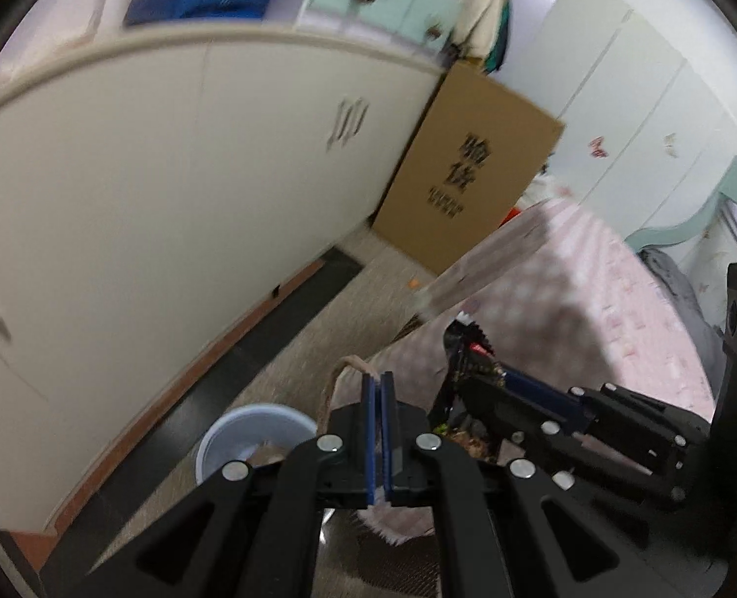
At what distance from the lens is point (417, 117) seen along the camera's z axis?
36.99 inches

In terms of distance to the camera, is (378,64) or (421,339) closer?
(421,339)

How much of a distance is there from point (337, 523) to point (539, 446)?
2.353 ft

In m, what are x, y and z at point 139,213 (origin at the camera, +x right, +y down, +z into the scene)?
(-0.299, -0.113, 0.298)

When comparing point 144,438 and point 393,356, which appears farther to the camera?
point 144,438

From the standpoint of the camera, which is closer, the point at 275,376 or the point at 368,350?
the point at 275,376

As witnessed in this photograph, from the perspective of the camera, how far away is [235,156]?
1.315 ft

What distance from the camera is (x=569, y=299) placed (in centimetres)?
19.0

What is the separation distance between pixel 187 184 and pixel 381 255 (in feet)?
3.163

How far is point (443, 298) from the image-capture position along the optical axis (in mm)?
451

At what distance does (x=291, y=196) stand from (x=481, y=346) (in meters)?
0.603

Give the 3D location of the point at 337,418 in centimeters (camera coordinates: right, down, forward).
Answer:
(-1.0, 3.9, 9.3)

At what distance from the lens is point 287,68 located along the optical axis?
34.9cm

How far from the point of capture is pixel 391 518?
0.300 m

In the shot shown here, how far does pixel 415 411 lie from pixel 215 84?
0.411 m

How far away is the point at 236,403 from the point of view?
69.8cm

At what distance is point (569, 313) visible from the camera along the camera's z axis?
0.188m

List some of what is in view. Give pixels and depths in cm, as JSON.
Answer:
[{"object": "pale blue bin", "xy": [214, 440], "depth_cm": 42.1}, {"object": "tall cardboard box", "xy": [469, 174], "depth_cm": 99.0}]
